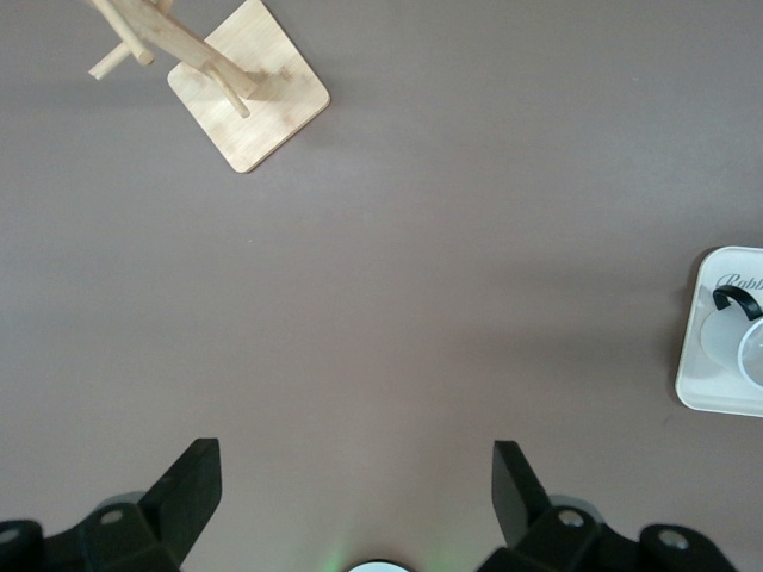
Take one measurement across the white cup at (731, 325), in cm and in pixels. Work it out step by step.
Real size ≈ 10.3 cm
Edge pixels: (731, 286), (731, 371)
Apparent size = 371 - 286 = 85 px
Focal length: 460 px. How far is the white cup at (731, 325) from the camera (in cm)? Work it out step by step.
Depth = focal length × real size / apparent size = 460 × 10.3 / 85 = 55.7 cm
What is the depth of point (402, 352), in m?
0.649
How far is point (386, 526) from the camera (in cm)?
69.7
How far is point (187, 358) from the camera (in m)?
0.680
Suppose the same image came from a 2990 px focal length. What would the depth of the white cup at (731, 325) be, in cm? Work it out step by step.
Depth = focal length × real size / apparent size = 2990 × 10.3 / 85 = 362.3 cm
